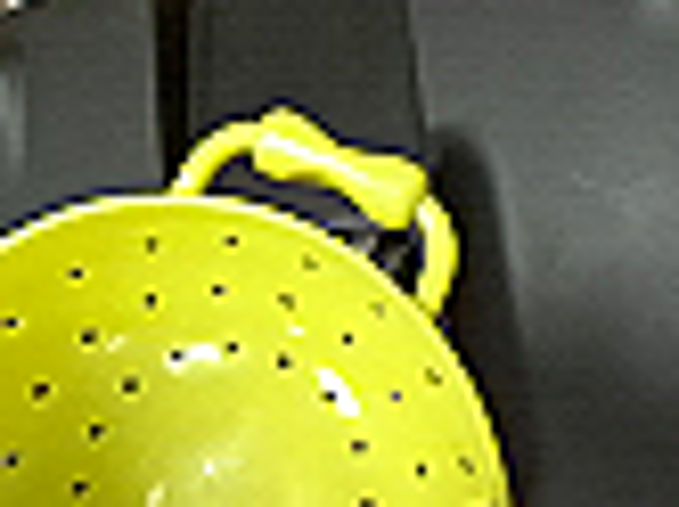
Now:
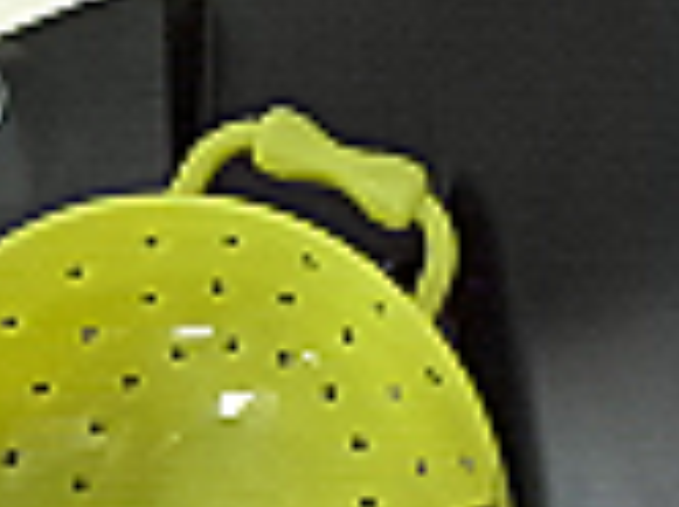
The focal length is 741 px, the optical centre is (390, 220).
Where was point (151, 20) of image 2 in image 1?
[133, 5]
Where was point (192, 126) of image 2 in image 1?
[182, 111]
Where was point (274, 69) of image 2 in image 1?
[261, 51]
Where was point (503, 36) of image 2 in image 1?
[490, 14]
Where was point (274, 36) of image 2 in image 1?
[261, 18]
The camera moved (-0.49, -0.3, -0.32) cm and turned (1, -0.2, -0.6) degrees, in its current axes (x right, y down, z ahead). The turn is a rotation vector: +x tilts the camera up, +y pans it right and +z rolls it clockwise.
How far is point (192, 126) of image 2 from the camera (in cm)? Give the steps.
Match in image 1: (182, 111)
Lens distortion: small
Corrected for the turn = (182, 111) rotated by (-1, 0.2, 0.6) degrees = (186, 122)
Parallax in x = 186 - 192 = -6 px, too small to triangulate
Depth by eye ≈ 53.2 cm
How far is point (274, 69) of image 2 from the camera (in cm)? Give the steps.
Match in image 1: (261, 51)
Lens distortion: small
Corrected for the turn = (261, 51) rotated by (-1, 0.2, 0.6) degrees = (266, 63)
Parallax in x = 266 - 274 = -8 px, too small to triangulate
Depth by eye ≈ 52.9 cm
